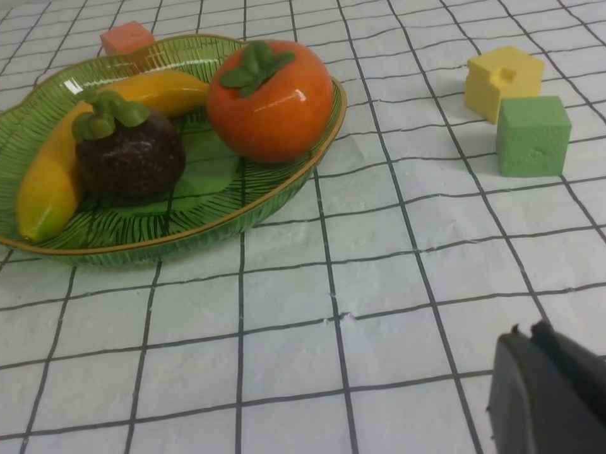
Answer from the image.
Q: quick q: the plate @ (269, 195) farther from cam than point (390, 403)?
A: Yes.
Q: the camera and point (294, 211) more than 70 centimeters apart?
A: No.
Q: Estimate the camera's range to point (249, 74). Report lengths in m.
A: 0.345
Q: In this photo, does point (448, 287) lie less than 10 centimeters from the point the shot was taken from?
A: No.
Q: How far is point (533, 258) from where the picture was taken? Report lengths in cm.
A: 29.0
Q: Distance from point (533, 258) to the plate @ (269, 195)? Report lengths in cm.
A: 13.8
